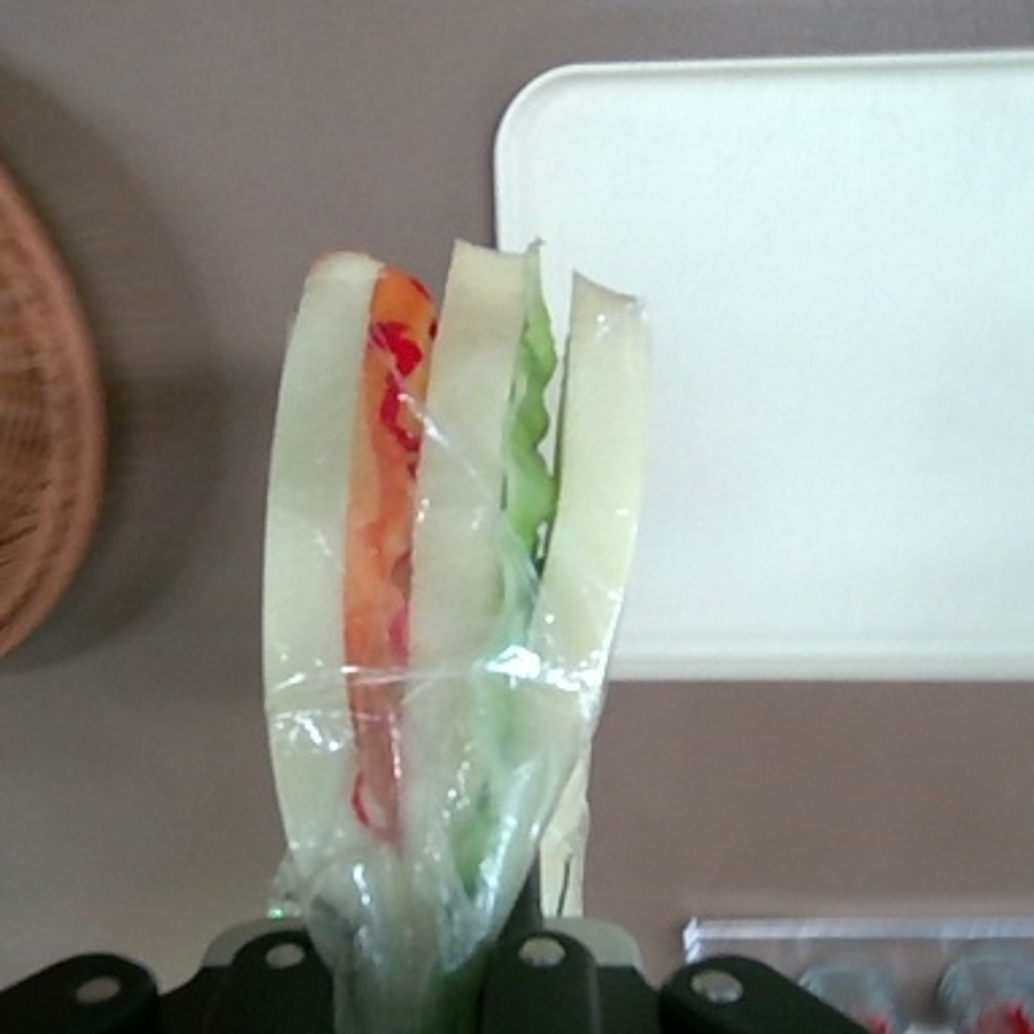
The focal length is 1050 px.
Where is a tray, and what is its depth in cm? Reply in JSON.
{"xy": [1016, 325], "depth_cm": 43.5}
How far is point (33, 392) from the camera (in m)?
0.456
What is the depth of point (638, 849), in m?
0.542
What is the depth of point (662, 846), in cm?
54.1
